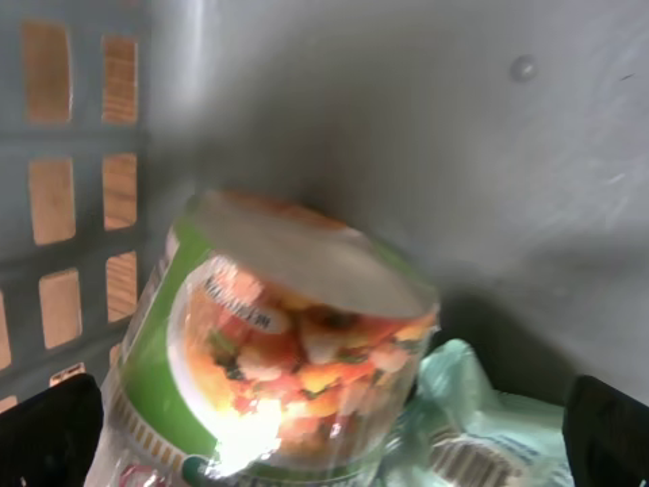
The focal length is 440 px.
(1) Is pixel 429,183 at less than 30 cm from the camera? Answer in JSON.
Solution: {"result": true}
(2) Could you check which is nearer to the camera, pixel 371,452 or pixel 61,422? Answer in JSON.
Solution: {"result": "pixel 61,422"}
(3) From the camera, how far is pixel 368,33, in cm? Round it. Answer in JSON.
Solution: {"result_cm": 13}
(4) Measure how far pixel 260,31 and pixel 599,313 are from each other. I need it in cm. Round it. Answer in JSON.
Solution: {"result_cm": 14}
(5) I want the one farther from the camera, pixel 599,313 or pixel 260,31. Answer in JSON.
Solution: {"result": "pixel 260,31"}
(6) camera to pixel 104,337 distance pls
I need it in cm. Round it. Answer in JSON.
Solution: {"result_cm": 16}
